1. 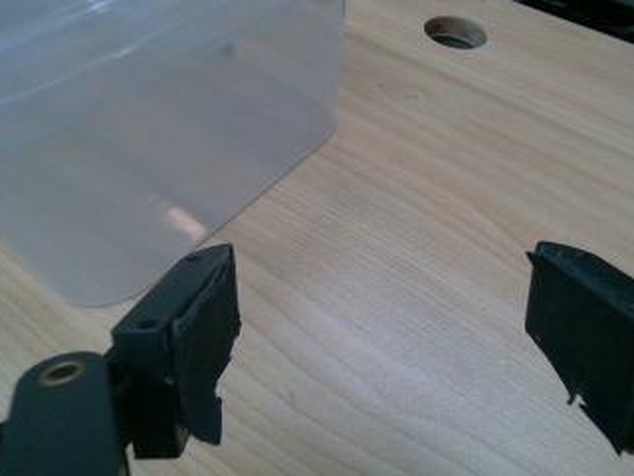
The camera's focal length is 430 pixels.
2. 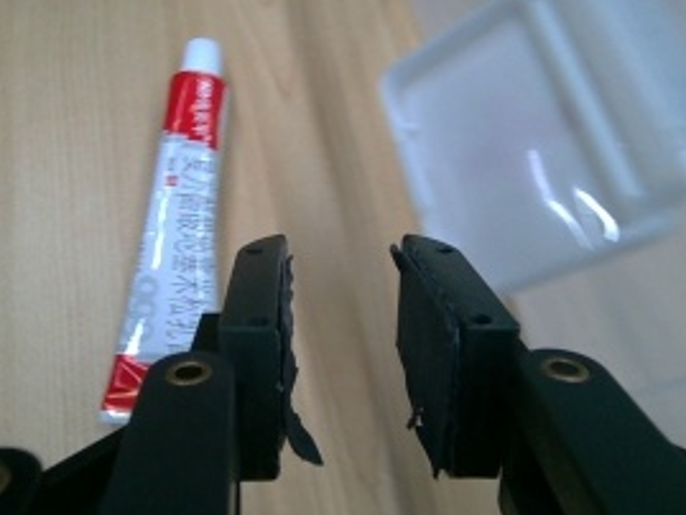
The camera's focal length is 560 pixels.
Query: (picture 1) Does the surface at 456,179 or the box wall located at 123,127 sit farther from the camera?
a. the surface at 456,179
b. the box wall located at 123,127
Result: a.
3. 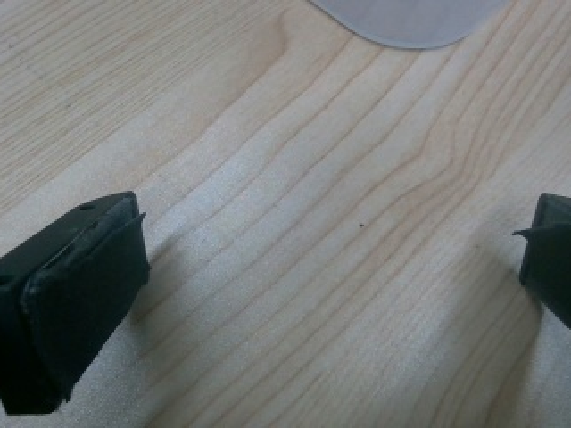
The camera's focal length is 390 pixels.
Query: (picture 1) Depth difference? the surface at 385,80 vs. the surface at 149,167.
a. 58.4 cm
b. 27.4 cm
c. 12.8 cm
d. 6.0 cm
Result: c.
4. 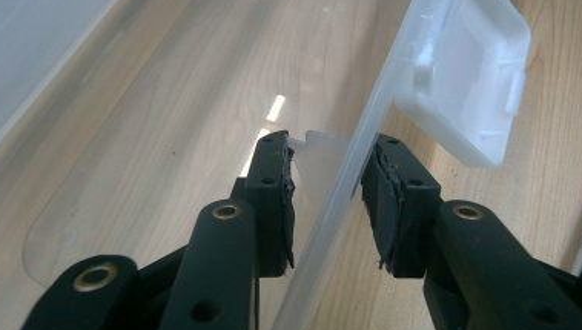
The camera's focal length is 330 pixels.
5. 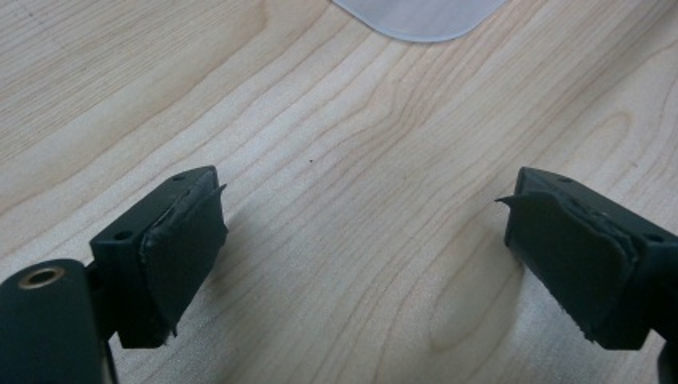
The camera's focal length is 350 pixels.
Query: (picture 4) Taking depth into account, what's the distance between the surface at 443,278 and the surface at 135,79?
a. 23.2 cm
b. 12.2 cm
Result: a.
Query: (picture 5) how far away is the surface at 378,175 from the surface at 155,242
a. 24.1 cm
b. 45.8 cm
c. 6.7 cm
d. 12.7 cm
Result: c.
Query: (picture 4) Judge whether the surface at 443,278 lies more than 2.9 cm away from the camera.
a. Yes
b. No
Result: a.
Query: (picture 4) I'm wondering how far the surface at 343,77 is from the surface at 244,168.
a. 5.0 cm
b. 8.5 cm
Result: b.
